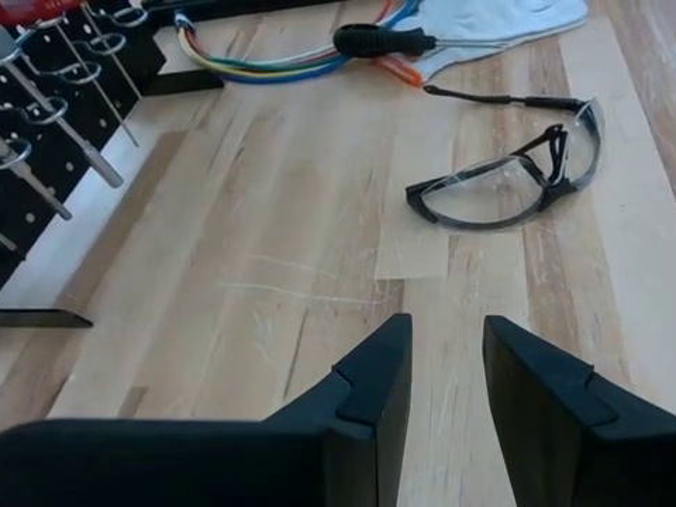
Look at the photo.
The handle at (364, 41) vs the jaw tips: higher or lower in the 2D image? higher
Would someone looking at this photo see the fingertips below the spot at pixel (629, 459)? no
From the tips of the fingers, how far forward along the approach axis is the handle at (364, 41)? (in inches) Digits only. 13.3
